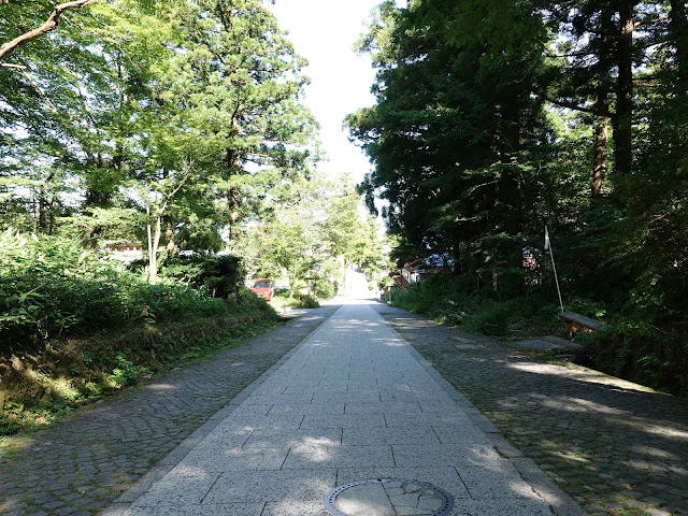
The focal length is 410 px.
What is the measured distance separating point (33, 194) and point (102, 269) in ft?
34.5

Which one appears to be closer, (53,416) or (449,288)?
(53,416)

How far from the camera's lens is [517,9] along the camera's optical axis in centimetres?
467

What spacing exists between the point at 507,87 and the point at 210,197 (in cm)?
1134

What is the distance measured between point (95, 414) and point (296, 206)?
23177mm

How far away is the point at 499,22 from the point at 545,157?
8.43 meters

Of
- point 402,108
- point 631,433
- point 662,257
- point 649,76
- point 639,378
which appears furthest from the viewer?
point 402,108

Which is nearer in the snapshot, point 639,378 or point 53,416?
point 53,416

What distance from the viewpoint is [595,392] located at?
5.29 meters

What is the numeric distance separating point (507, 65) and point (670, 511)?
11.1 meters

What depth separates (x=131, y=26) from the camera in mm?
9852

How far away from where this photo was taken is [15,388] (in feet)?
14.9

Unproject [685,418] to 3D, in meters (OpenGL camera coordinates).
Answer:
(3.42, -1.61, -4.12)

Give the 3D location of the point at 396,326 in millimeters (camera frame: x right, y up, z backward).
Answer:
(1971, -2580, -15531)

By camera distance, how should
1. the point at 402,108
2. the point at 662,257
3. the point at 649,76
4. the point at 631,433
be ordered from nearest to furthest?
the point at 631,433 < the point at 662,257 < the point at 649,76 < the point at 402,108

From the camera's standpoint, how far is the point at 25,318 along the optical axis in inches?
185

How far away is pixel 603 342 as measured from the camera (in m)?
7.11

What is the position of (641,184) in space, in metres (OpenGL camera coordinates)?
(3.34, 0.83, -4.62)

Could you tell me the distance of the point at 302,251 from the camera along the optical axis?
29859 mm

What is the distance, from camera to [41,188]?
14.5 m

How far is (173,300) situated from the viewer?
9.13m

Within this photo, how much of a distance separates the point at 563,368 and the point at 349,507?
5673 millimetres

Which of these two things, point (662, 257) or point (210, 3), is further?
point (210, 3)
